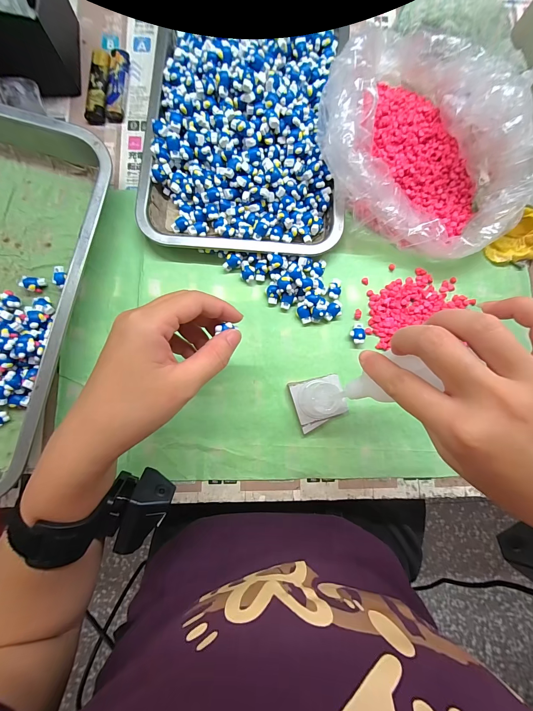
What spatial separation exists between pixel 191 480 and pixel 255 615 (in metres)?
0.14

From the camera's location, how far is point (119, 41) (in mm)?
332

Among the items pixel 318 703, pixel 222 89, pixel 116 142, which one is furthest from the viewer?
pixel 116 142

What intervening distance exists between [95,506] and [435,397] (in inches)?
8.97

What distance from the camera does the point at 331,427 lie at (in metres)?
0.29

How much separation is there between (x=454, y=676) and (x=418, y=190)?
0.37m

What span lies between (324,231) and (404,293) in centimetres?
10.7

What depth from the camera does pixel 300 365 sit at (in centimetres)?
29.5

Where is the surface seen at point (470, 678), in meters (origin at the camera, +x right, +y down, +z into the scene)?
(0.101, 0.160, 0.143)

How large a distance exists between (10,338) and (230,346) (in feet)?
0.68

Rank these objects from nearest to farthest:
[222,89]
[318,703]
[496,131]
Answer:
[318,703] → [496,131] → [222,89]

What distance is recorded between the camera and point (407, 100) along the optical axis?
30.7 centimetres

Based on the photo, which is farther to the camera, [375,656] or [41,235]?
[41,235]

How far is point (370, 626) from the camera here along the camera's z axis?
0.15 meters

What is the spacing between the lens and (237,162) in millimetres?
286

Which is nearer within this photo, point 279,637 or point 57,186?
point 279,637

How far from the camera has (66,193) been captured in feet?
0.98

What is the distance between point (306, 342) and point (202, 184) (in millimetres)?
192

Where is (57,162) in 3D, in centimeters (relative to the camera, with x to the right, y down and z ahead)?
(-21.8, -20.1, 30.0)

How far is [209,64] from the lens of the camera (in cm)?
27.6

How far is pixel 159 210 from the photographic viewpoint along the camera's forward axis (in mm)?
304

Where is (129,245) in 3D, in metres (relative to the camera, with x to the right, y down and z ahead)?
(-0.144, -0.116, 0.303)
